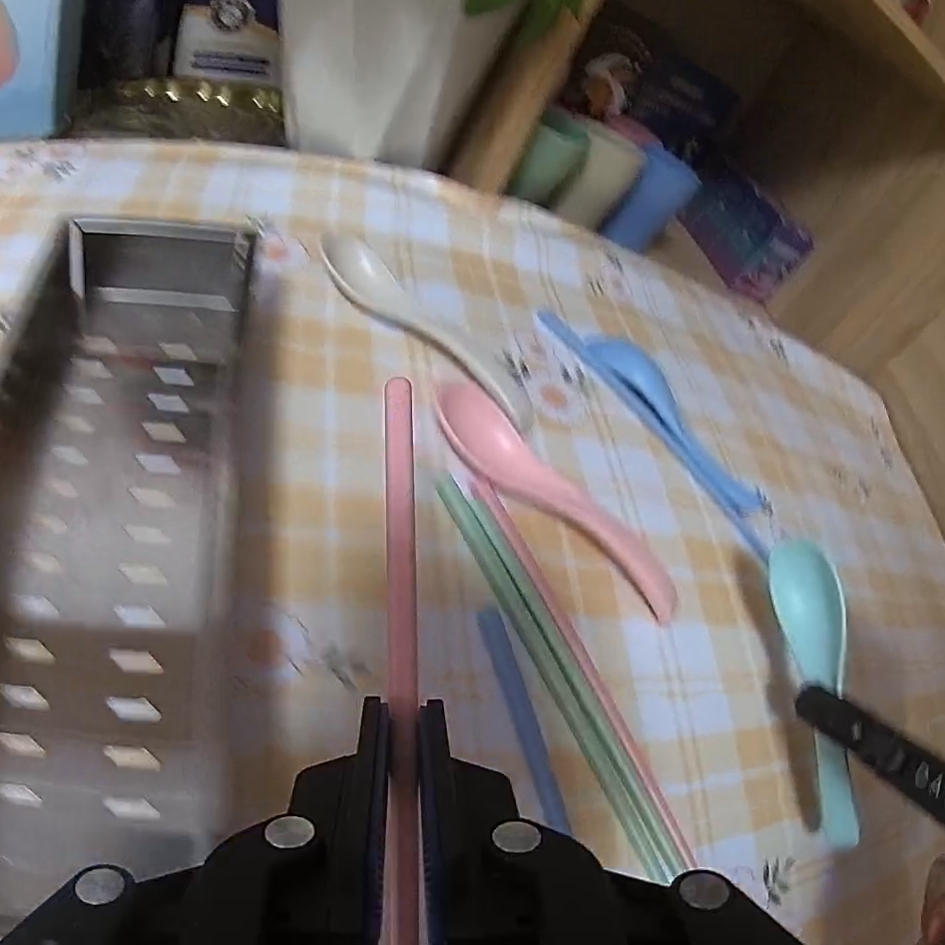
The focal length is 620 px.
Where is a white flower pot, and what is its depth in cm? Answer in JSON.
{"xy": [384, 62], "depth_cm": 30.5}
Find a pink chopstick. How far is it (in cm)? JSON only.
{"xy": [401, 413], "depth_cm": 16.3}
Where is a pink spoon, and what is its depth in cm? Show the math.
Location: (479, 431)
Edges: (437, 392), (672, 614)
Apparent size = √((672 − 437)² + (614 − 392)²) = 323 px
True size ≈ 14.5 cm
Distance = focal length × true size ÷ apparent size = 620 × 14.5 ÷ 323 = 27.8 cm
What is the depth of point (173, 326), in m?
0.260
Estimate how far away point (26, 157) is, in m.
0.303
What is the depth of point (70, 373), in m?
0.229
